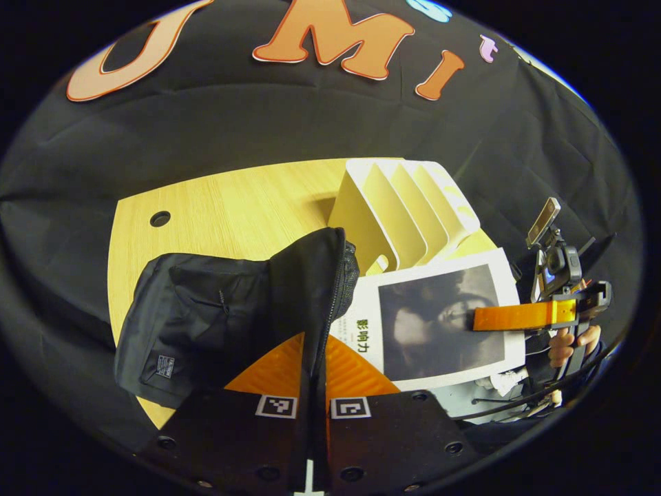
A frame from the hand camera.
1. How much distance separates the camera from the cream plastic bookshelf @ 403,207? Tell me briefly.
Roughly 0.386 m from the viewpoint.
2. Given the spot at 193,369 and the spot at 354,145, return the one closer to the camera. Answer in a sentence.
The spot at 193,369 is closest.
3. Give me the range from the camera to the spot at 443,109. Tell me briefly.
About 0.518 m from the camera.
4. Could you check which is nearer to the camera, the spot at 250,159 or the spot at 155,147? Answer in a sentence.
The spot at 155,147 is nearer.
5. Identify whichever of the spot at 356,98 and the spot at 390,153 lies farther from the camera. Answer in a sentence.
I think the spot at 390,153.
